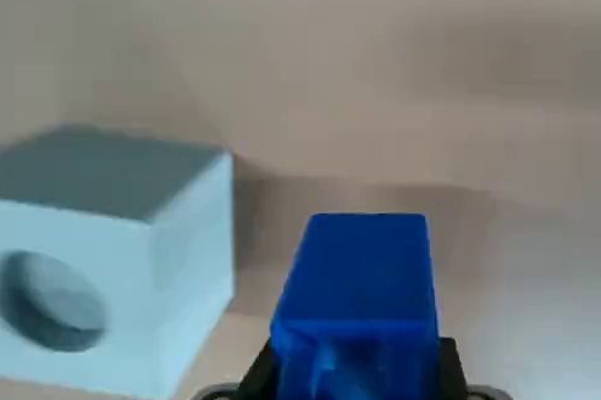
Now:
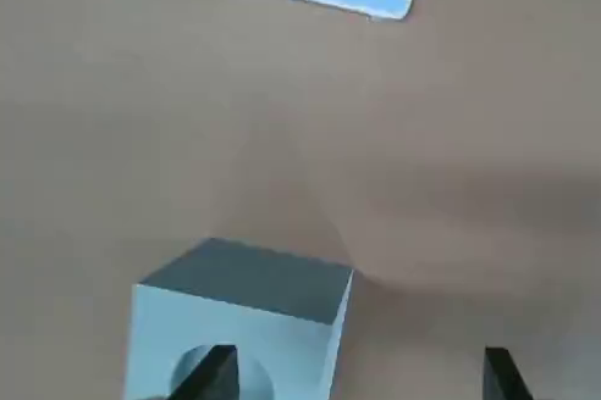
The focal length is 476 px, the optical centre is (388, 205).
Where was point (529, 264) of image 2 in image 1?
[435, 139]
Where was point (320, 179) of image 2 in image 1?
[167, 44]
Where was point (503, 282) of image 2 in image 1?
[405, 162]
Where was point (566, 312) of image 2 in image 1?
[483, 195]
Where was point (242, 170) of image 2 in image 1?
[70, 37]
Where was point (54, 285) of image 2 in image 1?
out of view
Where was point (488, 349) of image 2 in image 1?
on the gripper
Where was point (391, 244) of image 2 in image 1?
[266, 122]
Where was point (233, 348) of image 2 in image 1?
on the gripper
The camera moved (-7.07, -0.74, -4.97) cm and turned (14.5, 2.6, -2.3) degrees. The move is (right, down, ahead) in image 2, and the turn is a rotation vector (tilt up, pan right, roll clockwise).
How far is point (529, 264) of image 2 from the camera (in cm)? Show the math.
In image 1: (435, 139)
Lens distortion: small
Without the rotation = (435, 139) rotated by (-14.5, -2.6, 2.3) degrees = (413, 262)
Disparity in x = 413 - 529 = -116 px
Pixels from centre = 413 - 388 = 25 px
Depth = (focal length × move right - pixels from centre × move ahead) / disparity = (476 × (-7.07) - 25 × (-4.97)) / (-116) = (-3365.32 - (-124.25)) / (-116) = -3241.07 / (-116) = 27.9 cm
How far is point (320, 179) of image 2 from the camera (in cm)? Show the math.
In image 1: (167, 44)
Lens distortion: small
Without the rotation = (167, 44) rotated by (-14.5, -2.6, 2.3) degrees = (157, 159)
Disparity in x = 157 - 320 = -163 px
Pixels from centre = 157 - 388 = -231 px
Depth = (focal length × move right - pixels from centre × move ahead) / disparity = (476 × (-7.07) - (-231) × (-4.97)) / (-163) = (-3365.32 - 1148.07) / (-163) = -4513.39 / (-163) = 27.7 cm
